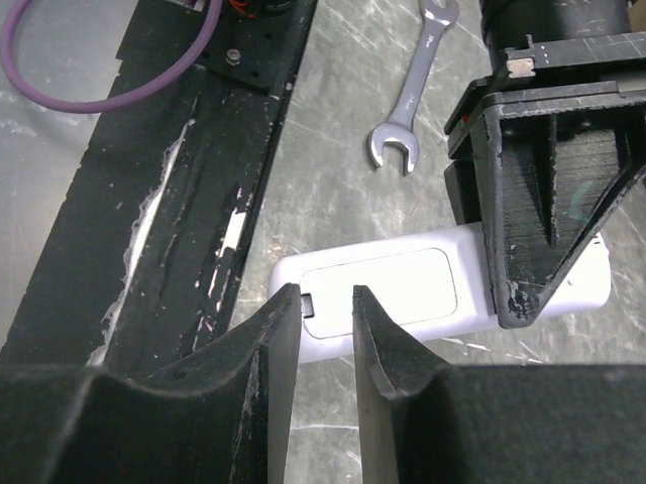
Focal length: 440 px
Q: The spot at (297, 434) is how far from the camera?
A: The spot at (297, 434) sits about 30.5 centimeters away.
Q: I need to know: is the spot at (191, 248) nearer the camera than the spot at (414, 445) is? (yes/no)
A: No
Q: Need depth of the spot at (493, 184) from the camera.
A: The camera is 15.7 centimeters from the spot at (493, 184).
Q: At what distance from the camera does the spot at (460, 136) appear?
A: Its depth is about 18.8 centimeters.
Q: Depth reading at the spot at (157, 265)?
A: About 30.3 centimeters from the camera.
Q: Where along the depth axis is the spot at (72, 205), counting from the camera?
A: Roughly 29.3 centimeters.
Q: What distance separates the spot at (191, 248) from the spot at (297, 434)?
A: Approximately 15.0 centimeters.
